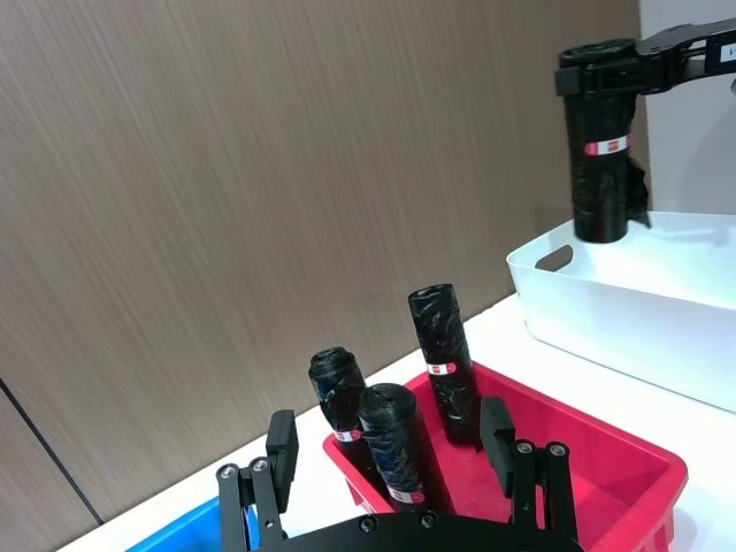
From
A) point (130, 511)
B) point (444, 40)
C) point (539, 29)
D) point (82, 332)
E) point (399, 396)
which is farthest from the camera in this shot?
point (539, 29)

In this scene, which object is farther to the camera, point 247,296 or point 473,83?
point 473,83

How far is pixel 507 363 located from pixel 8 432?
0.555 meters

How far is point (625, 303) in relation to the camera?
43.5 cm

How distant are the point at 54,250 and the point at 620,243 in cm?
68.9

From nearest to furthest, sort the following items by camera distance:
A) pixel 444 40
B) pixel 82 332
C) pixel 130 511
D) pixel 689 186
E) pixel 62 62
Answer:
pixel 62 62 < pixel 82 332 < pixel 130 511 < pixel 444 40 < pixel 689 186

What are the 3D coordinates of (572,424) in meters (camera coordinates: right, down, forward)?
(0.165, 0.127, 0.367)

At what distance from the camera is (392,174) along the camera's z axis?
0.600 m

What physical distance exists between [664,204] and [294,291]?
0.697 metres

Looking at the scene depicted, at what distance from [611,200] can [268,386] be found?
17.00 inches

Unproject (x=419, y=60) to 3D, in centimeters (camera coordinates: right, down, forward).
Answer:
(6.4, -27.3, 59.1)

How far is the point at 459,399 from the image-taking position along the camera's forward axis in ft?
1.417

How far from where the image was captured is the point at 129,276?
0.481 m

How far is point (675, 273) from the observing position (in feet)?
1.892

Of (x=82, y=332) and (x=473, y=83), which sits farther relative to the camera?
(x=473, y=83)

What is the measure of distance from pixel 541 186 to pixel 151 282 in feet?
1.892

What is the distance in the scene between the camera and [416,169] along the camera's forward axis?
0.616 meters

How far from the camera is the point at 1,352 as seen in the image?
0.439 metres

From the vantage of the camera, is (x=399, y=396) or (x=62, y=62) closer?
(x=399, y=396)

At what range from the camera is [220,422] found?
546 mm

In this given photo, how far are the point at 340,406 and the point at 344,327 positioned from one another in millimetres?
234

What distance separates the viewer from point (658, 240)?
1.905 ft

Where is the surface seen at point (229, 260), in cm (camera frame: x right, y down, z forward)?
(-16.3, -1.0, 52.5)
